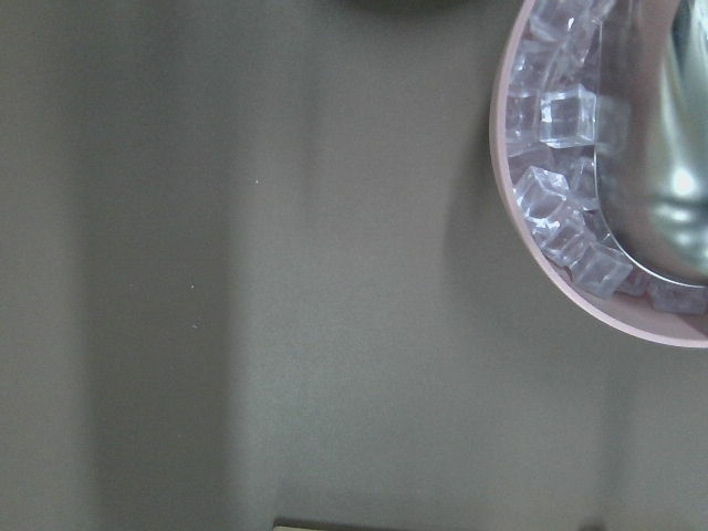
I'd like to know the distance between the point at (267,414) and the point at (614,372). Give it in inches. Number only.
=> 8.9
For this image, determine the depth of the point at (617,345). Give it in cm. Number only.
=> 32.7
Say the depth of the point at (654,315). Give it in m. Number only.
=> 0.244
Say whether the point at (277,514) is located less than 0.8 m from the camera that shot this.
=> yes
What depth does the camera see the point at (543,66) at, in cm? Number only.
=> 23.2
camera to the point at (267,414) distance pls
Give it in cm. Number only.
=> 32.9
